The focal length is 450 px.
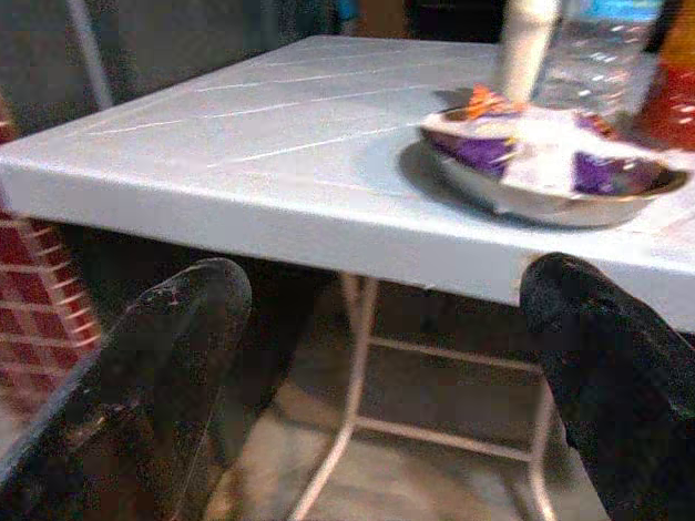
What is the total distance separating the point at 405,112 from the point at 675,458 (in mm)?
449

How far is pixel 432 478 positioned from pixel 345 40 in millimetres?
885

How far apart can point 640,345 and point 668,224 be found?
252mm

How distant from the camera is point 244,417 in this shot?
0.894 m

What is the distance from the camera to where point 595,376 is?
0.232ft

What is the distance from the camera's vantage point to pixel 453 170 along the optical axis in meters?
0.267

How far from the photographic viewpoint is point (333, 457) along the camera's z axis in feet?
2.865

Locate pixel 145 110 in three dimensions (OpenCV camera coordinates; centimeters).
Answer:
(-19.3, -14.4, 43.4)

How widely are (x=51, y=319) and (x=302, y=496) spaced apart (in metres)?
0.586

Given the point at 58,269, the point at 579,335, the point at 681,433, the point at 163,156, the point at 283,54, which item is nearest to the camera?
the point at 681,433

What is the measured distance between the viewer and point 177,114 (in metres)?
0.426

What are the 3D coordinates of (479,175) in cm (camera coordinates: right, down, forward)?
(7.5, -4.8, 25.4)

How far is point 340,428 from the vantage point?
0.885 metres

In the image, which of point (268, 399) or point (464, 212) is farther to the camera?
point (268, 399)

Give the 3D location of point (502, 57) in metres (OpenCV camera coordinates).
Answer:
(0.132, -0.173, 0.380)

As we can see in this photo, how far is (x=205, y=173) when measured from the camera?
0.308m

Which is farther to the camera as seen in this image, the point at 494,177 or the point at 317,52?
the point at 317,52

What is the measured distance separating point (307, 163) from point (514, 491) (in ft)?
2.684

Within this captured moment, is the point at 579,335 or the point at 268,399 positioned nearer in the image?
the point at 579,335

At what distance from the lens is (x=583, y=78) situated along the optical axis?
351 mm

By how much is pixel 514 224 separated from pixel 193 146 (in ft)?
0.810

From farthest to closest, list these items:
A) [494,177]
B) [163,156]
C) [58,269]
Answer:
[58,269]
[163,156]
[494,177]

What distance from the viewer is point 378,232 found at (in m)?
0.266
